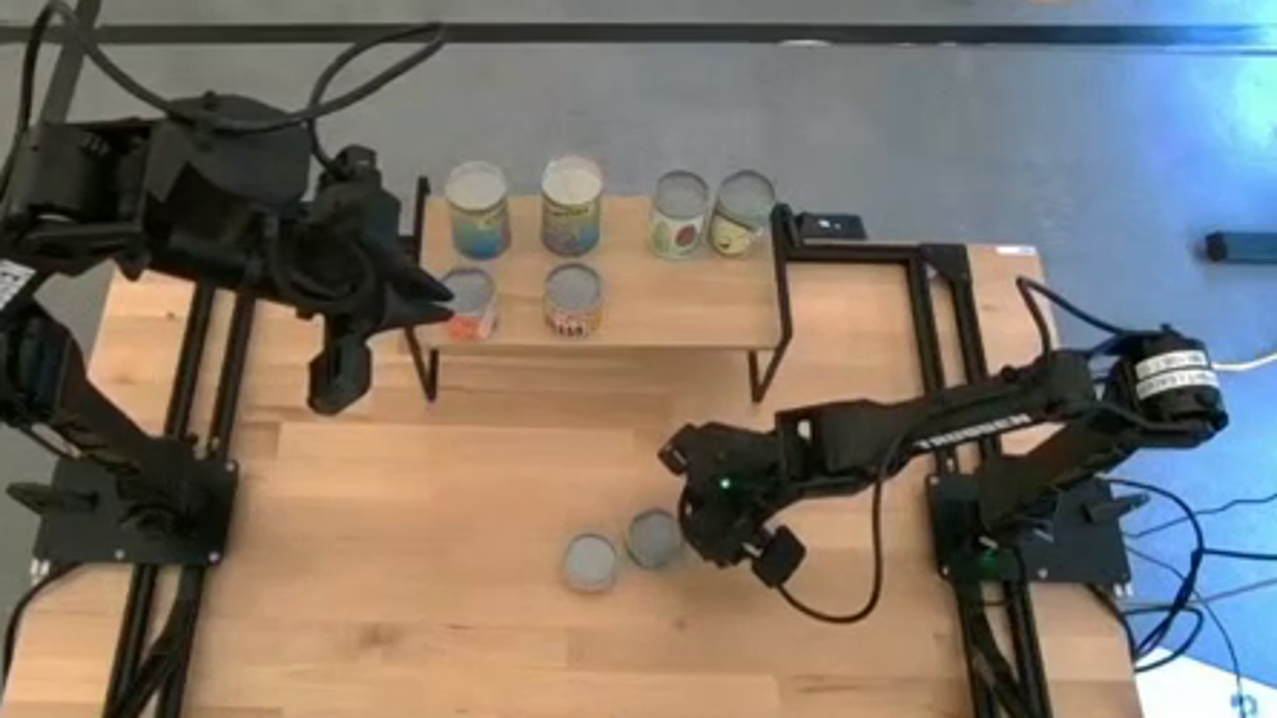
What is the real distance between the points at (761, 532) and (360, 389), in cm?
52.6
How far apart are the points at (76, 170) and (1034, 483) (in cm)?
82.3
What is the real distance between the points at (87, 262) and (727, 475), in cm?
53.2
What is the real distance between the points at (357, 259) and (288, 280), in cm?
5.2
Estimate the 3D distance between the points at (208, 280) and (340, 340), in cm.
8.5
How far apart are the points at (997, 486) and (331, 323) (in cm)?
67.0
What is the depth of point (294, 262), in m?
0.551
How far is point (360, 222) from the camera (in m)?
0.530
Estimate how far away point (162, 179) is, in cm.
49.0
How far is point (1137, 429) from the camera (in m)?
0.673
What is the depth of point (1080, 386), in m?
0.679
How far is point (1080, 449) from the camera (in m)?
0.788
